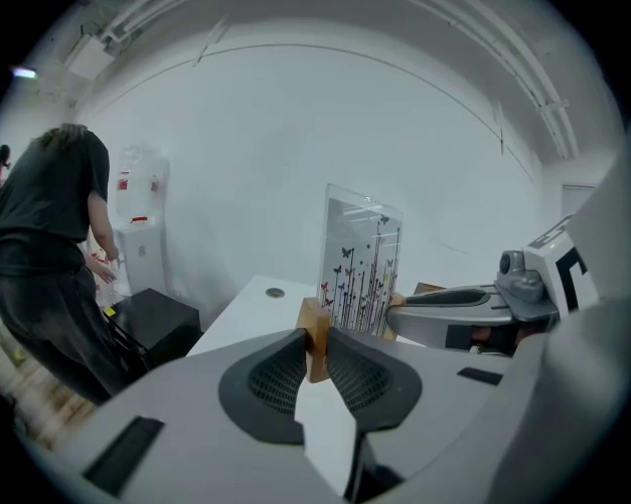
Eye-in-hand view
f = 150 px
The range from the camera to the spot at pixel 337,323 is 0.112 m.
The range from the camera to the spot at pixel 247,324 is 0.341 m.
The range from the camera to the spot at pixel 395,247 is 0.128 m.
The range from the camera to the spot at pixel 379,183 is 0.714 m.
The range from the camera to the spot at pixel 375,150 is 0.672 m.
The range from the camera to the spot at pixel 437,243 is 0.789 m.
